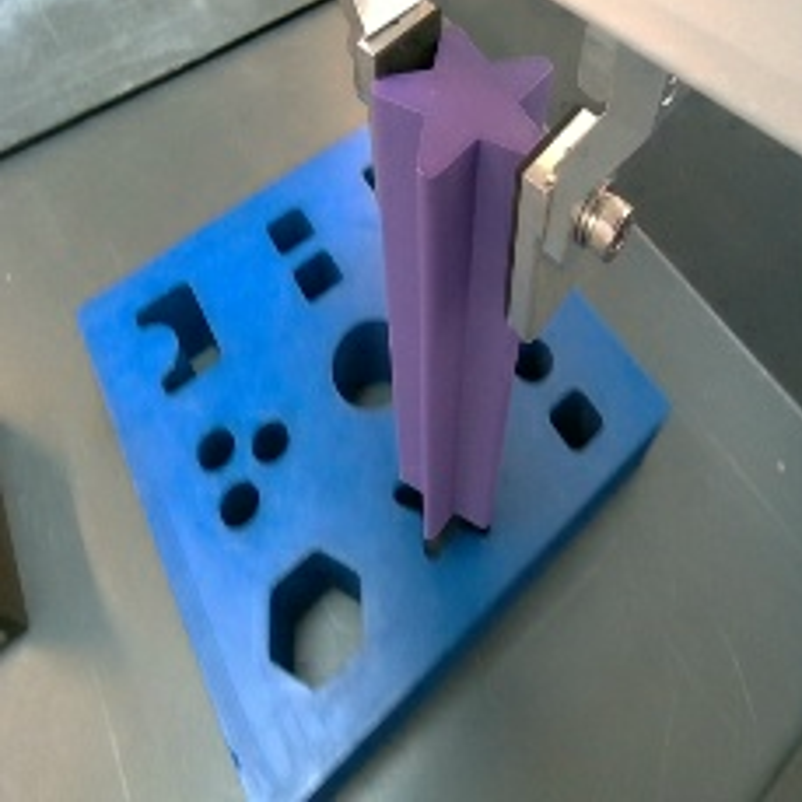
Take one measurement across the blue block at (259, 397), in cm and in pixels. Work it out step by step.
Real size ≈ 23.5 cm
Edge pixels: (133, 276), (489, 619)
Apparent size = √((489 − 133)² + (619 − 276)²) = 494 px
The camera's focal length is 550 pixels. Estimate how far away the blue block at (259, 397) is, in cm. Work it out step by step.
Distance from the camera = focal length × real size / apparent size = 550 × 23.5 / 494 = 26.2 cm
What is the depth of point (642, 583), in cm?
28.4
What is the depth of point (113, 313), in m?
0.293
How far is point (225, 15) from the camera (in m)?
0.466
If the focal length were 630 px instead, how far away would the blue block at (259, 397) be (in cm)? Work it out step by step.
Distance from the camera = focal length × real size / apparent size = 630 × 23.5 / 494 = 30.0 cm
